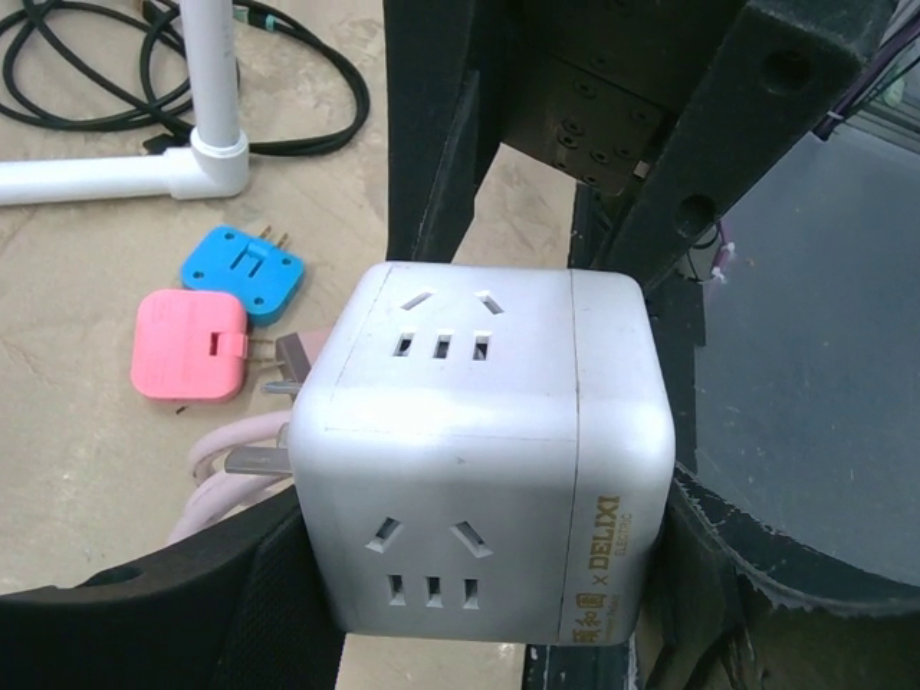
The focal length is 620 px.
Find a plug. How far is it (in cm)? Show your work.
Position in the image: (237, 265)
Opposite edges: (202, 242), (293, 294)
Size in the image = √((293 - 202)² + (294 - 242)²) = 105 px
Physical size ≈ 6.7 cm
Distance from the camera = focal length × physical size / size in the image = 620 × 6.7 / 105 = 39.6 cm
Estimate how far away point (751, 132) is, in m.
0.108
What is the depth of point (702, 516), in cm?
9.5
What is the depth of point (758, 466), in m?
0.474
